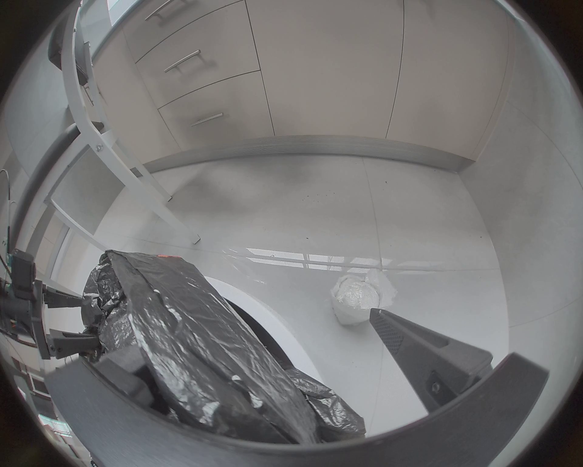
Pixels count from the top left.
**I'm wondering how far the surface at (x=311, y=177) is from the surface at (x=186, y=247).**
47.6 centimeters

**I'm wondering how far the surface at (x=314, y=91) is from the surface at (x=153, y=160).**
87.2 centimeters

**I'm wondering how far the surface at (x=402, y=279) is from the surface at (x=423, y=211).**
24.6 centimeters

**For my depth test, please say which of the surface at (x=402, y=279) and the surface at (x=182, y=119) is the farther object.**
the surface at (x=182, y=119)

**Which is further into the scene, the surface at (x=153, y=160) or the surface at (x=186, y=247)?**
the surface at (x=153, y=160)

**what depth is the surface at (x=423, y=211) at**
39.9 centimeters

**Which one is more in the foreground, the surface at (x=311, y=177) or the surface at (x=314, y=91)?**
the surface at (x=314, y=91)

